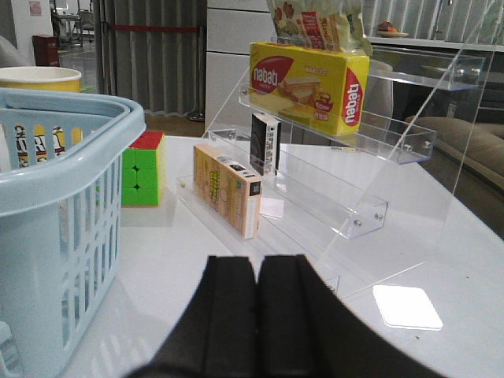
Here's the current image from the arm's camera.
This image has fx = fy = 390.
The yellow box at pixel (x=312, y=87) — how wide is it in reality? Use centimetres. around 9.1 centimeters
Which of these two is further from the camera: the basket at pixel (x=74, y=190), the yellow box at pixel (x=312, y=87)? the yellow box
How far is the small carton at pixel (x=228, y=187) from me, looking through this camera? Use centimetres. around 51.2 centimeters
What's the distance between the yellow box at pixel (x=312, y=87) and the basket at pixel (x=74, y=190)? Use centimetres. around 33.2 centimeters
